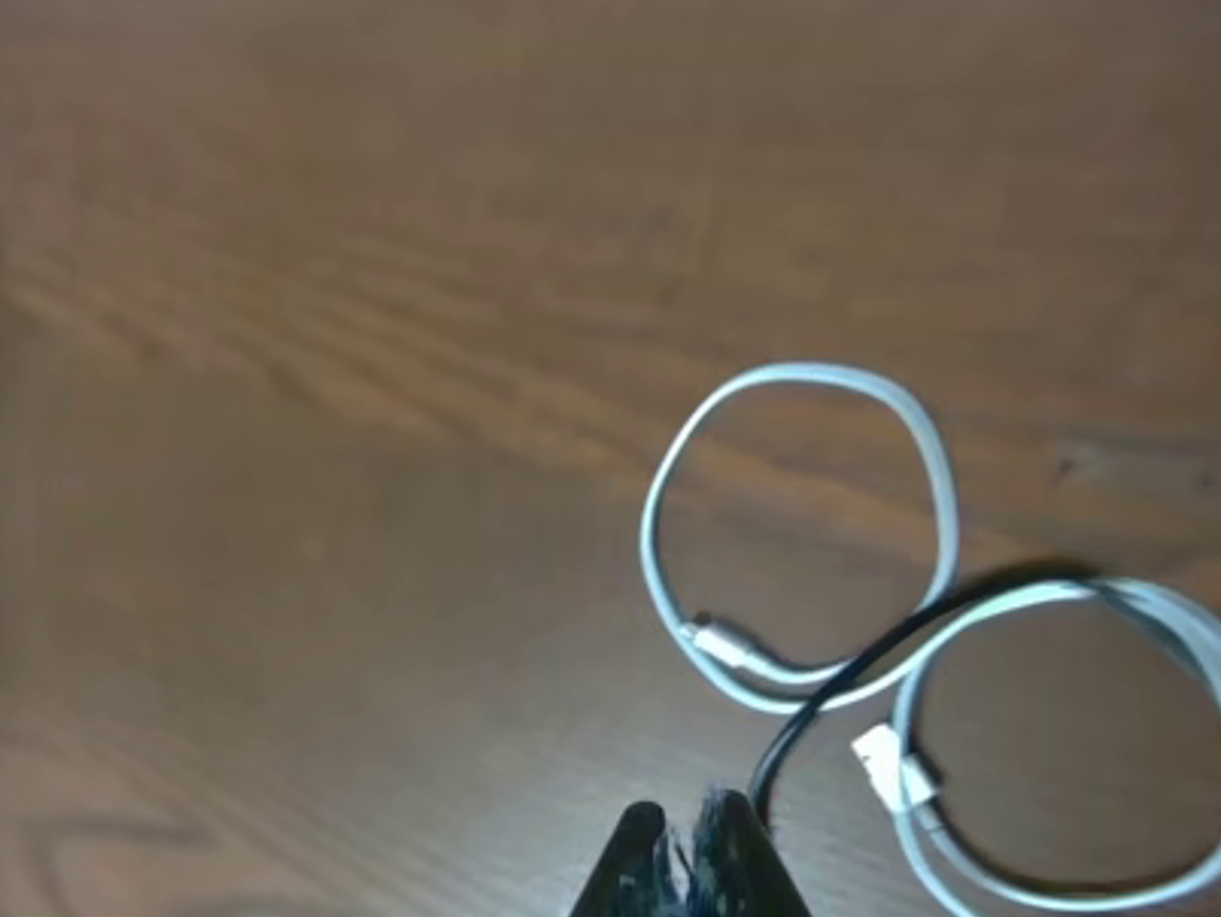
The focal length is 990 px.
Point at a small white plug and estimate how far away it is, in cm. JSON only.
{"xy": [900, 778], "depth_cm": 30.0}
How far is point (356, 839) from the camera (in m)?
0.370
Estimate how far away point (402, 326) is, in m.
0.389
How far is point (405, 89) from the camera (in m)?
0.403
